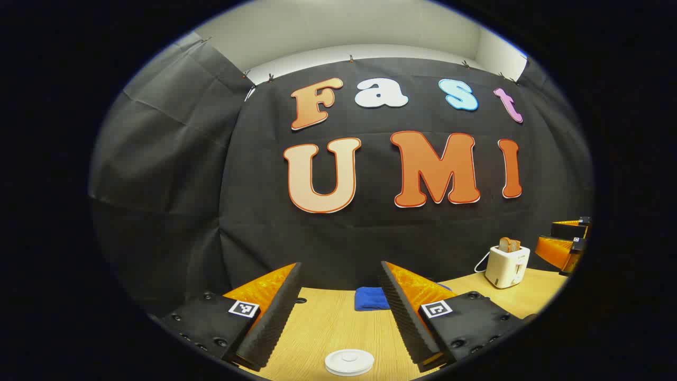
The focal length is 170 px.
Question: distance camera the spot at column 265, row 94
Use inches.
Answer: Its depth is about 29.2in.

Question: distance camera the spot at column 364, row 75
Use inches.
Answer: Its depth is about 26.9in.

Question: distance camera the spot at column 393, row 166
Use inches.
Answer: Its depth is about 23.6in.

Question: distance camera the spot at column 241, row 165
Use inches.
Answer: Its depth is about 26.8in.

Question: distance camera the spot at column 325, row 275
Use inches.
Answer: Its depth is about 25.0in.

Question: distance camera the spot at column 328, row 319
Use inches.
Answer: Its depth is about 15.1in.

